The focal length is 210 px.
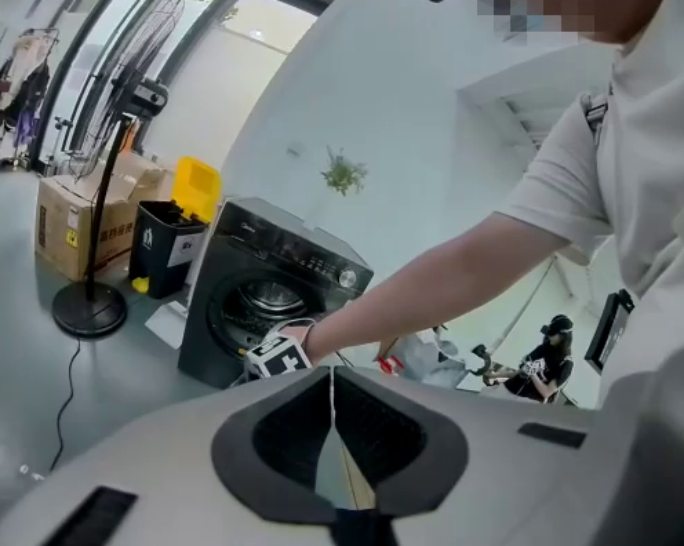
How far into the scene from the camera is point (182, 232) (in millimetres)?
968

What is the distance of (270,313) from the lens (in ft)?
3.449

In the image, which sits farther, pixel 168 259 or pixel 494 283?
pixel 168 259

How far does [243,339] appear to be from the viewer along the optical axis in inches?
32.26

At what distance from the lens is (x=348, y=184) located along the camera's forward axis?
0.829 metres

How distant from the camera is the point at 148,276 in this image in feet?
3.245

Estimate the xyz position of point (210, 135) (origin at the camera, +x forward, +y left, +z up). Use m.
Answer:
(1.185, 0.950, 1.003)

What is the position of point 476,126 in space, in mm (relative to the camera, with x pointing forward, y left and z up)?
(1288, -1077, 1153)

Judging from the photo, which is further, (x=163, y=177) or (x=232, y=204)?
(x=163, y=177)

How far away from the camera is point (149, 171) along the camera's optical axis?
3.088 ft

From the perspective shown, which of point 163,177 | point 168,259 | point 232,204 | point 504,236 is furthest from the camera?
point 163,177

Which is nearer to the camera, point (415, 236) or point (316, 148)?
point (316, 148)

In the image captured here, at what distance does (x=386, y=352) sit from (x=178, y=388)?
5.273ft

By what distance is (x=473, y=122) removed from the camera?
1272 mm

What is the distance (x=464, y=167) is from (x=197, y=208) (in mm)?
1936

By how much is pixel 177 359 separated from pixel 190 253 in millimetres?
659

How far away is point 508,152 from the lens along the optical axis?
142.1cm

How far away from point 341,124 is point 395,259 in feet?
3.317

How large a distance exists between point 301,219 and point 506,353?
3592 millimetres

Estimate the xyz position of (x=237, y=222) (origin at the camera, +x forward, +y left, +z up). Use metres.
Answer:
(0.612, 0.333, 0.162)

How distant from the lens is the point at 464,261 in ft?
0.802

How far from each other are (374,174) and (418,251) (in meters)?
0.665

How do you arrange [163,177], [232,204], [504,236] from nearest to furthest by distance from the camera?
[504,236], [232,204], [163,177]
